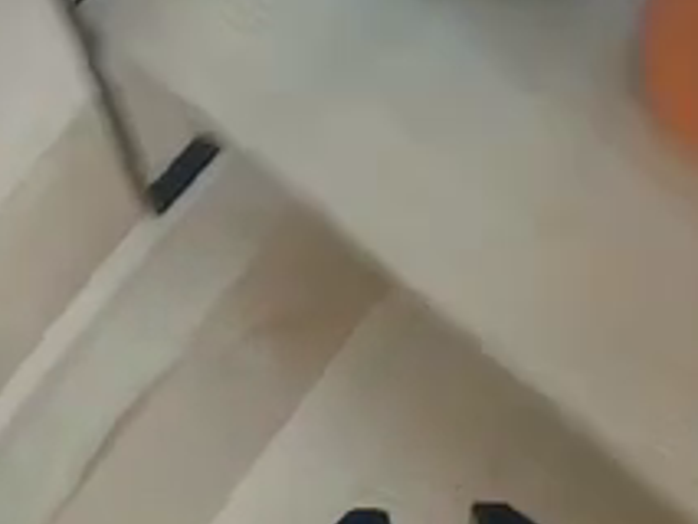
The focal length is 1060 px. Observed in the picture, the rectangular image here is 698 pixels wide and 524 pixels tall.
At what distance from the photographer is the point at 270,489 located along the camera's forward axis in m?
0.391

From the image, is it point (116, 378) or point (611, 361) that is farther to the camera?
point (116, 378)

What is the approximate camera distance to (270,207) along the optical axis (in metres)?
0.423

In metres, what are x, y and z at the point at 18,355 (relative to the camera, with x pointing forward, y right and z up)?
(0.401, -0.126, -0.036)

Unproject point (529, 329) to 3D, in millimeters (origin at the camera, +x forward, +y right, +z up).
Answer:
(266, 45, -17)

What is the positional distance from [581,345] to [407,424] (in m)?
0.145

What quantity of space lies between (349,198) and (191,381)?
0.154 m

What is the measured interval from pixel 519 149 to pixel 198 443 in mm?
181

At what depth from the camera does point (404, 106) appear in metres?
0.282

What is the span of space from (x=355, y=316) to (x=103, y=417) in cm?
10.4

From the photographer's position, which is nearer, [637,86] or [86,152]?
[637,86]

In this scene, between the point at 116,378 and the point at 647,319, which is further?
the point at 116,378

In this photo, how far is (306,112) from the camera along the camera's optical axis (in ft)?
0.916

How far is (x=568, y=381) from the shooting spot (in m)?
0.263

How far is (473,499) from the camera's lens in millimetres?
394

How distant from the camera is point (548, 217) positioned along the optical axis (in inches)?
10.84

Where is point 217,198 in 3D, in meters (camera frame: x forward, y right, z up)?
(0.423, -0.052, 0.024)

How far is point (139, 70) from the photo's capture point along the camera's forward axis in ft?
0.925

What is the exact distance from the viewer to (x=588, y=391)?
26.3 cm

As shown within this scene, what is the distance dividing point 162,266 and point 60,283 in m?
0.040

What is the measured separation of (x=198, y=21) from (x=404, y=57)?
5.5 cm
